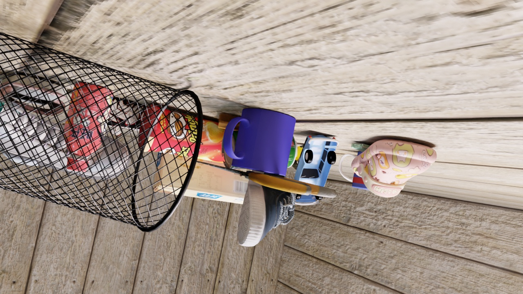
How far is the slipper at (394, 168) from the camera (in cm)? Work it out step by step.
Edge pixels: (371, 192), (429, 146)
Real span across the line of sight ≈ 12.0 cm
Apparent span = sqrt((429 - 371)^2 + (192 - 146)^2) = 74 px
Focal length ≈ 370 px
Distance from the camera = focal length * real span / apparent span = 370 * 12.0 / 74 = 60.0 cm
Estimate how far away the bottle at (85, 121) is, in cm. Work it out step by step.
Edge pixels: (95, 84), (73, 171)
Real span across the line of sight ≈ 14.3 cm
Apparent span = sqrt((95 - 73)^2 + (171 - 84)^2) = 90 px
Distance from the camera = focal length * real span / apparent span = 370 * 14.3 / 90 = 58.8 cm
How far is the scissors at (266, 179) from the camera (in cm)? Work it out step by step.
Edge pixels: (196, 161), (336, 196)
Real span across the line of sight ≈ 20.6 cm
Apparent span = sqrt((336 - 196)^2 + (196 - 161)^2) = 144 px
Distance from the camera = focal length * real span / apparent span = 370 * 20.6 / 144 = 52.9 cm
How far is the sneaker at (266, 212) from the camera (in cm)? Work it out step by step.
Edge pixels: (260, 184), (244, 246)
Real span across the line of sight ≈ 10.6 cm
Apparent span = sqrt((260 - 244)^2 + (246 - 184)^2) = 64 px
Distance from the camera = focal length * real span / apparent span = 370 * 10.6 / 64 = 61.3 cm
